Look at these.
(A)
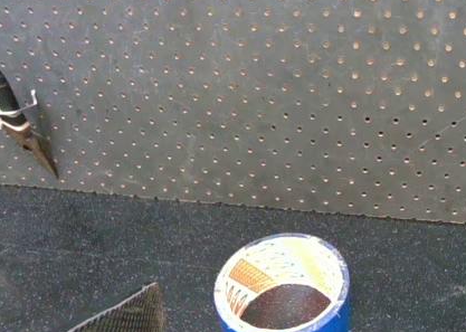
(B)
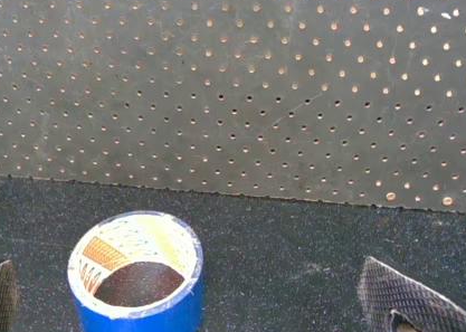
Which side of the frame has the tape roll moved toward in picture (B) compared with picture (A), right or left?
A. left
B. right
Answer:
A
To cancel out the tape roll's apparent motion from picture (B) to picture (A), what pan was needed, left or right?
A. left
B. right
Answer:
B
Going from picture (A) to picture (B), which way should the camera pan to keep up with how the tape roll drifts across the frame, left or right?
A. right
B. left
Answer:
B
